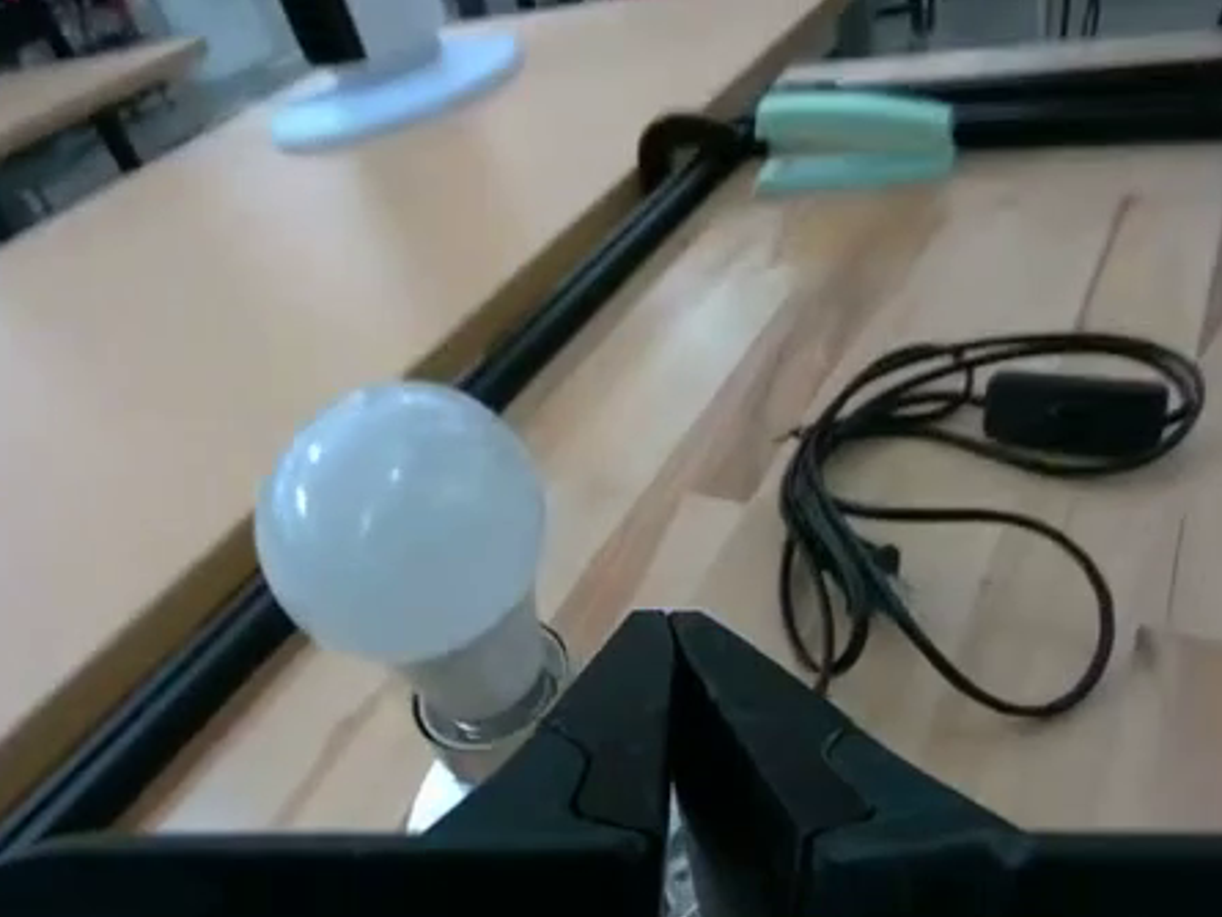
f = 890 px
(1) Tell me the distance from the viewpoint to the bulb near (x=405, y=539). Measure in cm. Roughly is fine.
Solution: 17
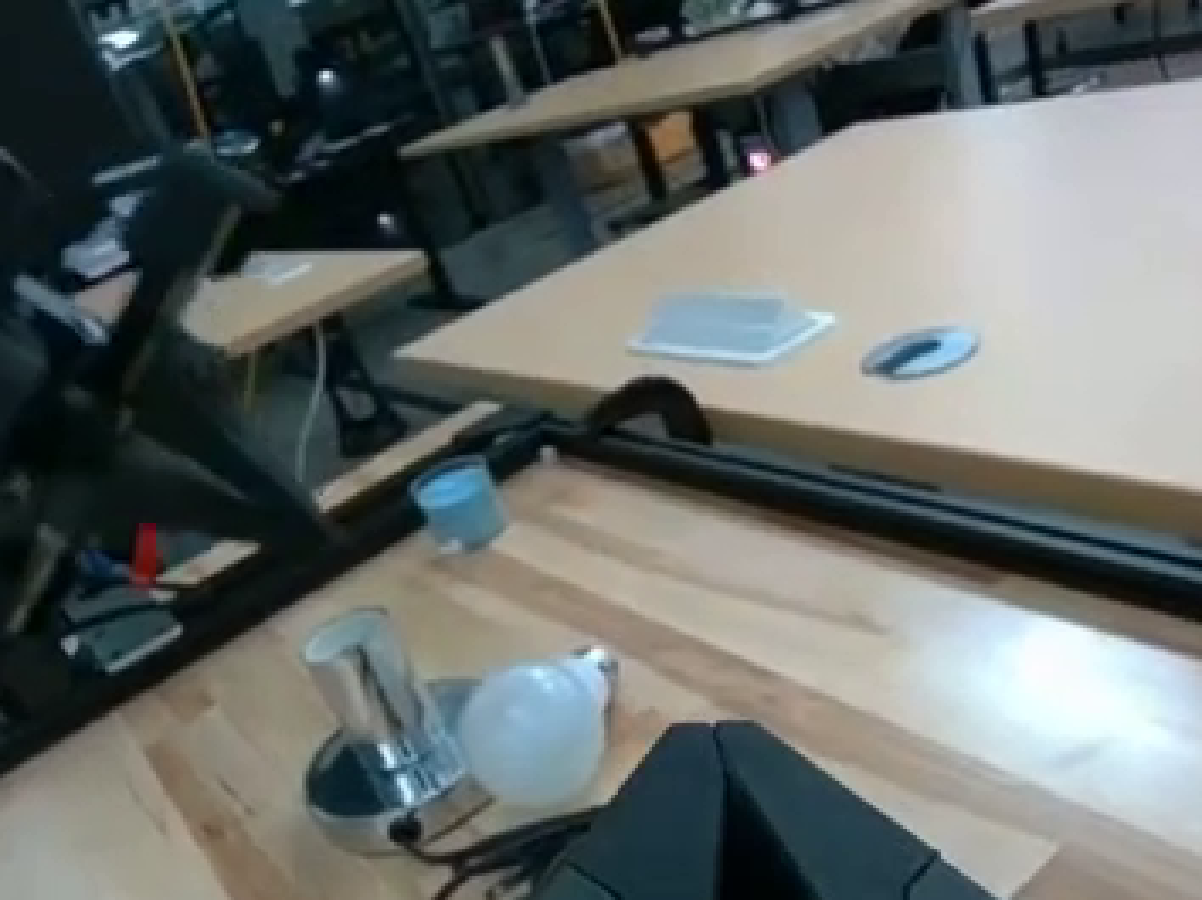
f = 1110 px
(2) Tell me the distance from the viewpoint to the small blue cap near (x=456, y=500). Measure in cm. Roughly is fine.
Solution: 68
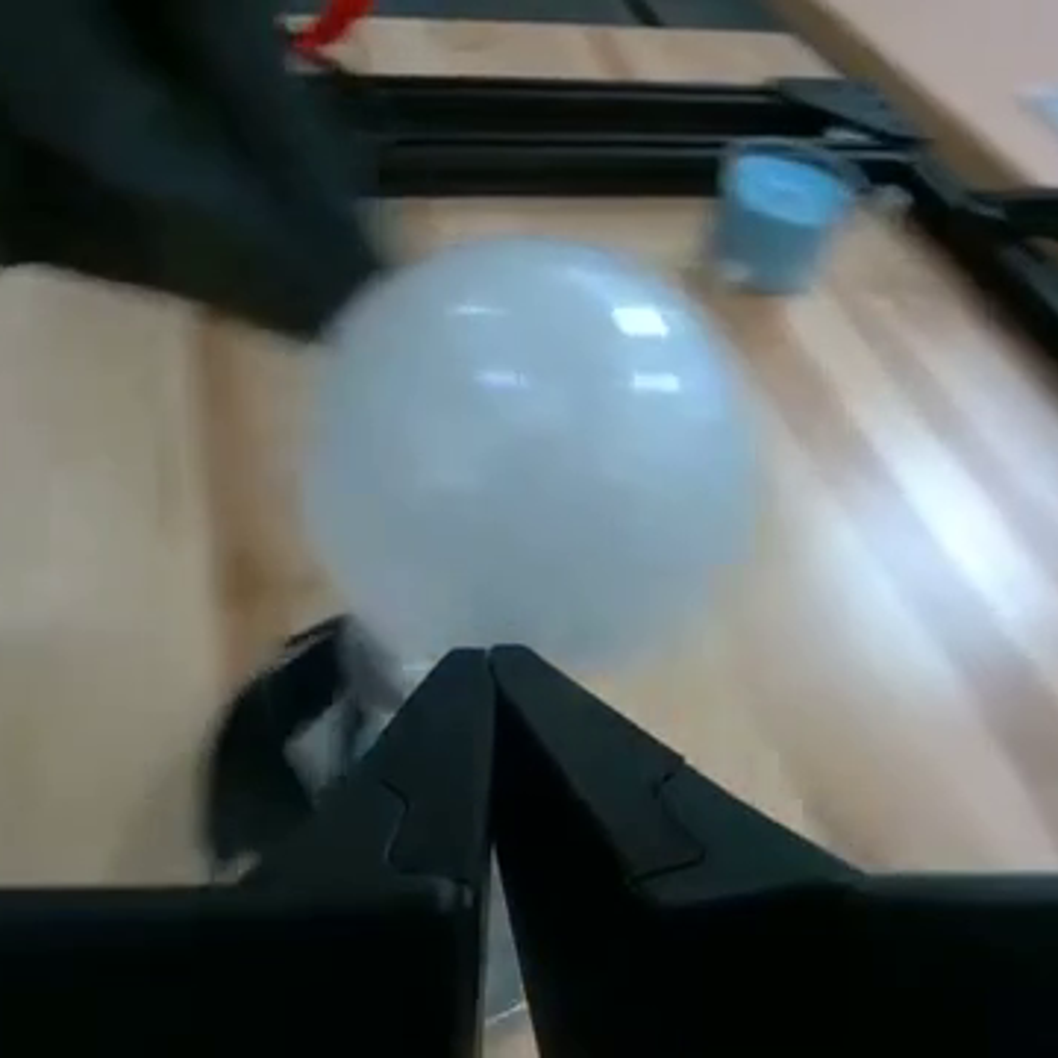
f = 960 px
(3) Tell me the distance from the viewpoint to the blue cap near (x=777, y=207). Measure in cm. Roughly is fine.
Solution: 37
